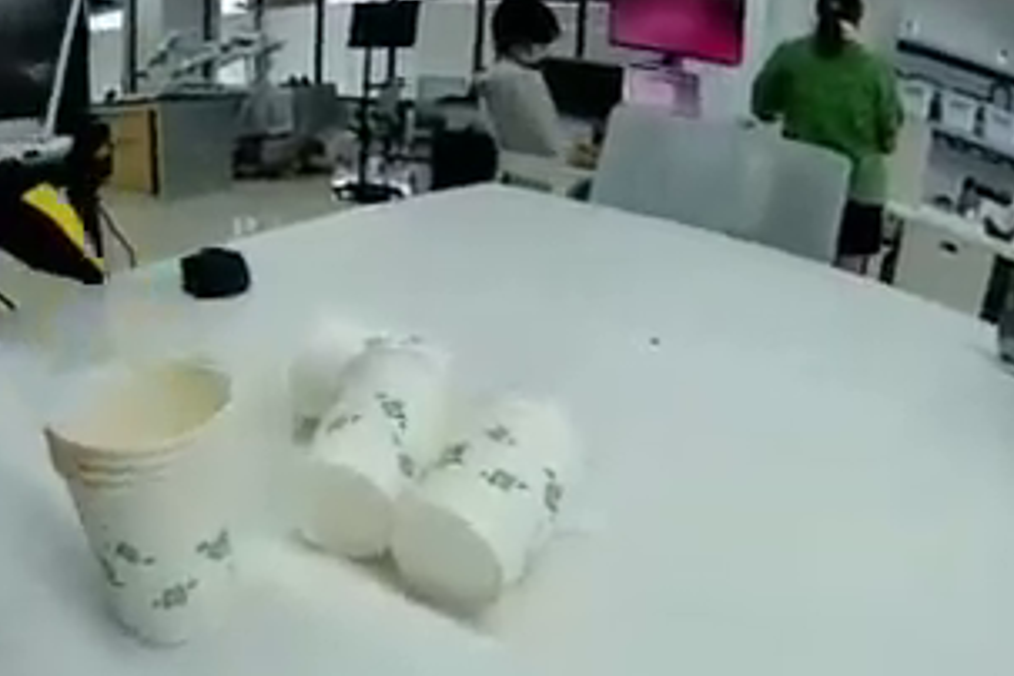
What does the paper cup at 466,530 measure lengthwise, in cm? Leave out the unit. 9.9
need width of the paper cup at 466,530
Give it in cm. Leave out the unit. 5.4
